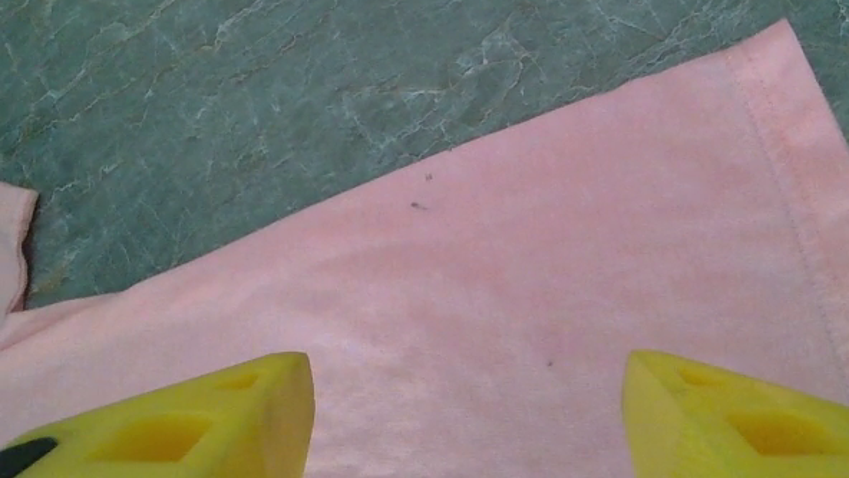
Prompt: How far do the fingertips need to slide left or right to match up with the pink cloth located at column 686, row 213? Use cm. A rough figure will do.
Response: 7cm to the right.

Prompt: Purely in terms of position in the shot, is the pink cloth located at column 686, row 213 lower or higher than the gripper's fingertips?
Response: Higher.

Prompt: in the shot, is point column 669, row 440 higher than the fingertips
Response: No.

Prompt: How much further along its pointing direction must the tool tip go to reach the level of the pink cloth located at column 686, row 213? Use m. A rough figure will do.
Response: About 0.09m.

